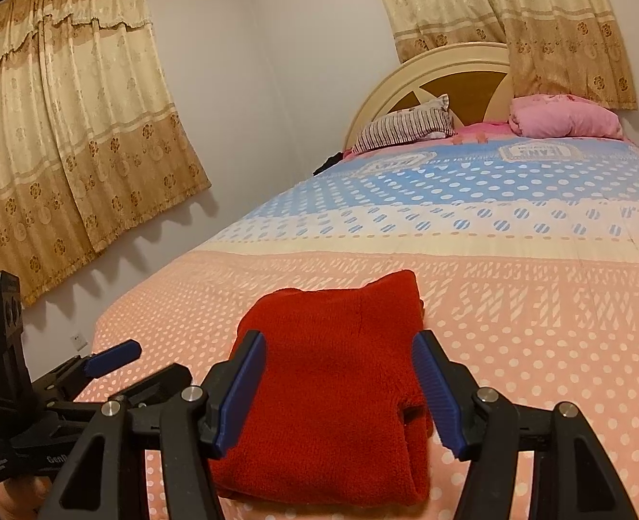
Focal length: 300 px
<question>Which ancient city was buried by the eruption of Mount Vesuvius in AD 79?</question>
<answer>The Roman city of Pompeii was buried by that eruption, along with nearby towns such as Herculaneum.</answer>
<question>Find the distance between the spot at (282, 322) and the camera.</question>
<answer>About 29.0 centimeters.</answer>
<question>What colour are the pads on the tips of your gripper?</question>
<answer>Dark blue</answer>
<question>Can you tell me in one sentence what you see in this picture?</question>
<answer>A folded red cloth lies on a bed with a patterned cover, with black gripper jaws in front of it and pillows at the far end.</answer>
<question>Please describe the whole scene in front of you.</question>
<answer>You are in a bedroom with pale walls, facing a bed from its foot end. The bed has a dotted cover in peach, cream and blue, with a folded fabric item near you and pillows by a curved headboard. Beige and gold curtains with a floral pattern hang on the left and behind the bed.</answer>
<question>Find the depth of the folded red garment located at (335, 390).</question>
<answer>Roughly 20.1 centimeters.</answer>
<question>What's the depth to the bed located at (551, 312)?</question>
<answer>Looks like 24.7 centimeters.</answer>
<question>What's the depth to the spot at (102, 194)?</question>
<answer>Depth: 124.2 centimeters.</answer>
